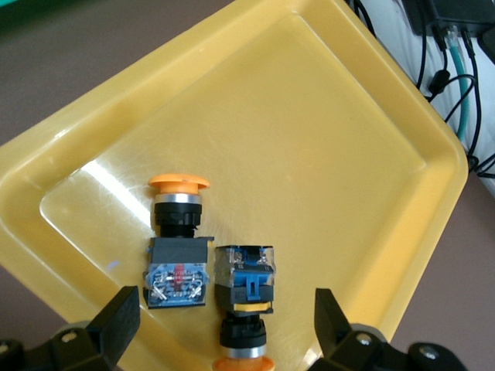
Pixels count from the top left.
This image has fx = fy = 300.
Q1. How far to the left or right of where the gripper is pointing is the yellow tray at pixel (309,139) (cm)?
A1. right: 6.6 cm

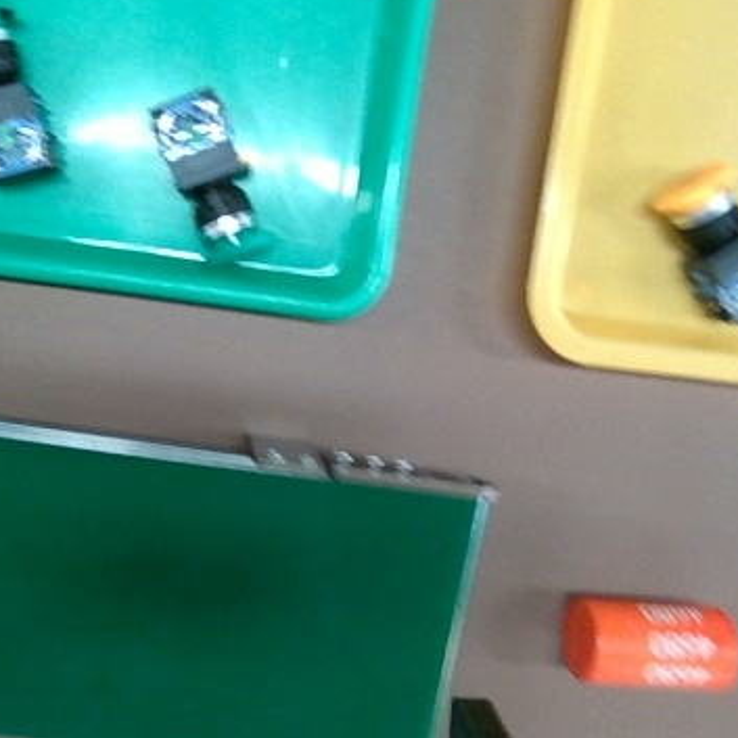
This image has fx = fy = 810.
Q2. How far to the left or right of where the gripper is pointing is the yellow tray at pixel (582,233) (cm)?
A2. right: 17.7 cm

